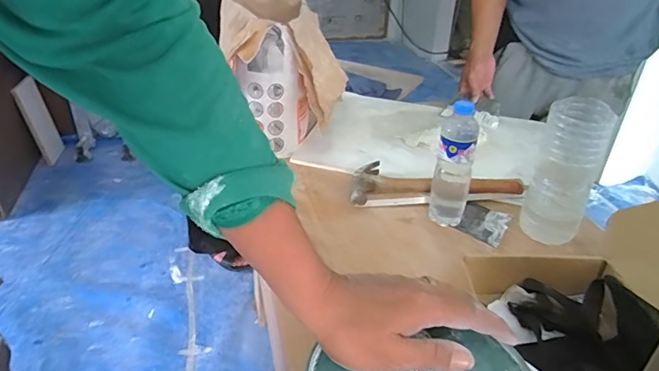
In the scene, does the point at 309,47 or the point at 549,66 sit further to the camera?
the point at 549,66

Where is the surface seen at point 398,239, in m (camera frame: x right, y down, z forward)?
(0.122, 0.096, 0.855)

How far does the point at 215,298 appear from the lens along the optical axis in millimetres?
1516

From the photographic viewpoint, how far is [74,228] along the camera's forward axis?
1.829m

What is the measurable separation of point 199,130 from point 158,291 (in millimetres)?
1356

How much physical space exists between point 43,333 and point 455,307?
1.427 m

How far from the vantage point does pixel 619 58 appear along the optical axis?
1106 millimetres

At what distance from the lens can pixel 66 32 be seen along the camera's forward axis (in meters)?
0.288

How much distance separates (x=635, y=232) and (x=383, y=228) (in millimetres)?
386

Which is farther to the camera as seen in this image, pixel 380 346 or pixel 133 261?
pixel 133 261

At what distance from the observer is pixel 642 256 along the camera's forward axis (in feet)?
2.238

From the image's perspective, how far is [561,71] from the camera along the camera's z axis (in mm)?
1159

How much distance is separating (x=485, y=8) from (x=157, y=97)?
109.5 centimetres

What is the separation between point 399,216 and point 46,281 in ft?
4.231

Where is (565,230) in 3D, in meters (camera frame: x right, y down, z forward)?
(0.398, 0.077, 0.818)

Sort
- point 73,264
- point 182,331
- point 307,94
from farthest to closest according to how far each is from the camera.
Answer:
point 73,264
point 182,331
point 307,94

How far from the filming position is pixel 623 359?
587 mm

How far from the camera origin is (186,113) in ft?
1.075

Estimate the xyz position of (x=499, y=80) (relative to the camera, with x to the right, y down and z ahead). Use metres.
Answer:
(0.446, -0.275, 1.270)

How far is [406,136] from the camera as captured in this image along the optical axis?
1.102 meters

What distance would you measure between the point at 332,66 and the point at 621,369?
0.716 metres

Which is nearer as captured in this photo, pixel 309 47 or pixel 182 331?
pixel 309 47

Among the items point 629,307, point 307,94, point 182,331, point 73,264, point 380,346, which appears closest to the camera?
point 380,346
